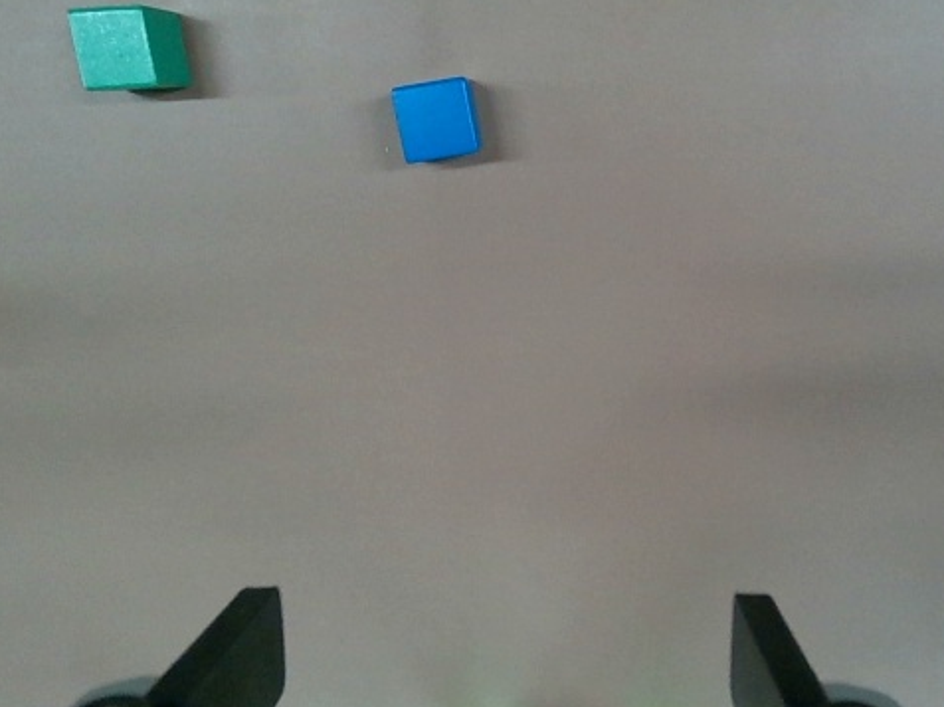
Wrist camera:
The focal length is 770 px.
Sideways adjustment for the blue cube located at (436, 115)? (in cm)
left 7.2 centimetres
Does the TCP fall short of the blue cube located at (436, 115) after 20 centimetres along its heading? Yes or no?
yes
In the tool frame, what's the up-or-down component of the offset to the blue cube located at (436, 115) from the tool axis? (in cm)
up 16.2 centimetres
